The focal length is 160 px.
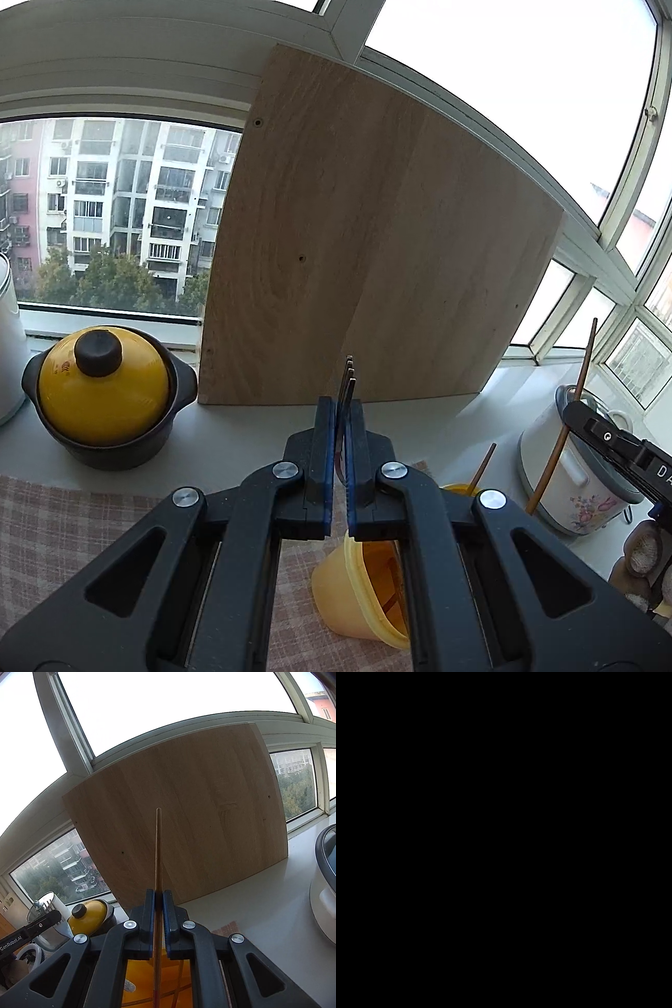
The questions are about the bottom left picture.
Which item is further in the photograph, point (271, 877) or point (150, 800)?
point (271, 877)

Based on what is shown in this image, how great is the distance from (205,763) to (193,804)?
10.3 centimetres

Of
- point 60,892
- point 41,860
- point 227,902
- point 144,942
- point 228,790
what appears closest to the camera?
point 144,942

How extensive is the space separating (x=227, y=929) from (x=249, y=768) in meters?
0.385

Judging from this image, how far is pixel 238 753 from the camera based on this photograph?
321 mm

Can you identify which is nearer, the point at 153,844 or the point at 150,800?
the point at 150,800

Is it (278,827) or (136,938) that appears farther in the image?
(278,827)

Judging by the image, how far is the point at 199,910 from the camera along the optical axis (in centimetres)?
39.0

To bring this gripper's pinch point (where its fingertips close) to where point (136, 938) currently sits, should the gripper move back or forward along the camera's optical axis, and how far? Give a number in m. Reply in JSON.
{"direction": "back", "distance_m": 0.059}

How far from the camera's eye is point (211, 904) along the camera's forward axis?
15.40 inches

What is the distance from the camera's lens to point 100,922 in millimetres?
362

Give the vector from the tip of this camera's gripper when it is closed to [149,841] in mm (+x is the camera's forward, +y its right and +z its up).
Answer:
(250, -36, 43)

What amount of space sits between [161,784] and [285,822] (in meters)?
0.367

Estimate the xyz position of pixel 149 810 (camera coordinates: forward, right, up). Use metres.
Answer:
(0.356, -0.041, 0.066)

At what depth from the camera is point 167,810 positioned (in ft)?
1.170

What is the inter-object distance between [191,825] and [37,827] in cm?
46.2

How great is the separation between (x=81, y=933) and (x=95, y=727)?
59.9 centimetres

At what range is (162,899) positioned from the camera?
0.364 feet

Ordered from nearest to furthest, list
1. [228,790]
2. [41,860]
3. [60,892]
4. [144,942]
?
[144,942] < [228,790] < [41,860] < [60,892]

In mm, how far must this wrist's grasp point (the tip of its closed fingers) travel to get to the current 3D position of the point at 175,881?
294

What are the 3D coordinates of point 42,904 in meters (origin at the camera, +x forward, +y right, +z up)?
(0.407, -0.451, -0.227)

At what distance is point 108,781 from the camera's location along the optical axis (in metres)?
0.330

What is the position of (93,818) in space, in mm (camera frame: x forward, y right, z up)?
(353, -180, 55)

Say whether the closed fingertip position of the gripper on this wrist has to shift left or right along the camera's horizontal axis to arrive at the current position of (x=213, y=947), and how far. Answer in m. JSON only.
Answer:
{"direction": "right", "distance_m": 0.031}

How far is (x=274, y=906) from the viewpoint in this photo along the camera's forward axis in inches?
11.70

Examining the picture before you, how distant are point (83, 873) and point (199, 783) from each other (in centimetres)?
51.2

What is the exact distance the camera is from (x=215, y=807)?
35.9 cm
